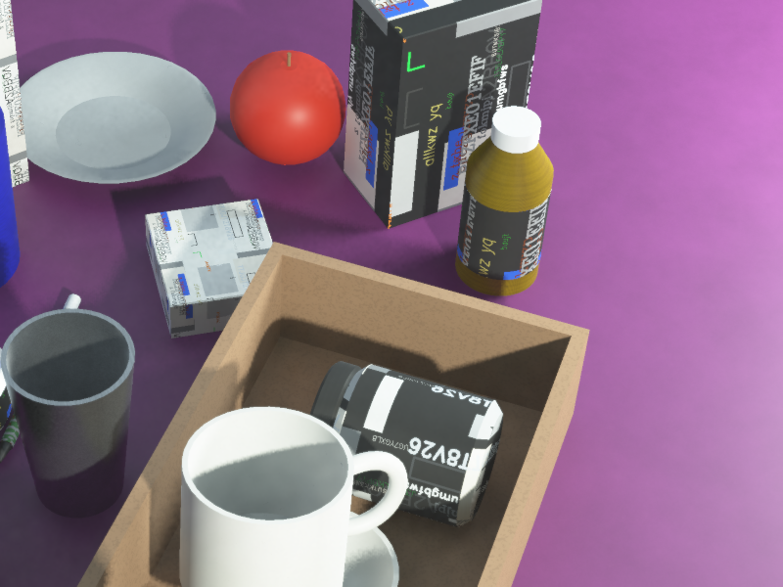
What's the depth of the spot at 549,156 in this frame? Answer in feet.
4.3

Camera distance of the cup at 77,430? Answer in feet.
3.3

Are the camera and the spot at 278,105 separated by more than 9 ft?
no

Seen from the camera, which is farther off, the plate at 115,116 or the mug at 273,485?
plate

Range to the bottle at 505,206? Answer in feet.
3.8

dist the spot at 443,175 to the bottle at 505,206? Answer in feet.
0.3

